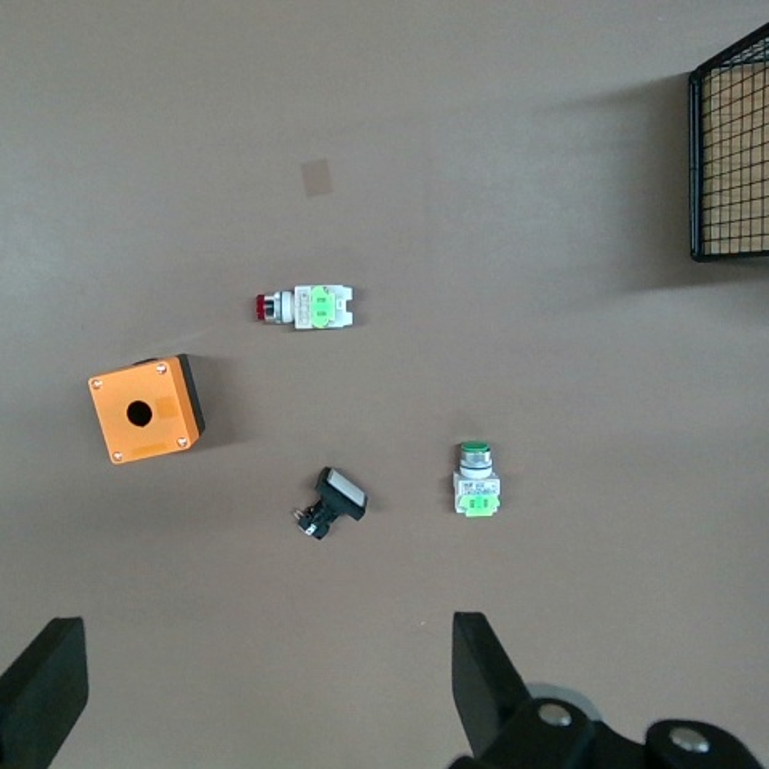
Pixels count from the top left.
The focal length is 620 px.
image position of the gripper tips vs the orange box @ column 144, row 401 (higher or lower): lower
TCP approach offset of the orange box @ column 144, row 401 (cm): 35.3
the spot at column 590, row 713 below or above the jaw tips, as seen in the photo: below
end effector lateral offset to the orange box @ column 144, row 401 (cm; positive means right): -12.9
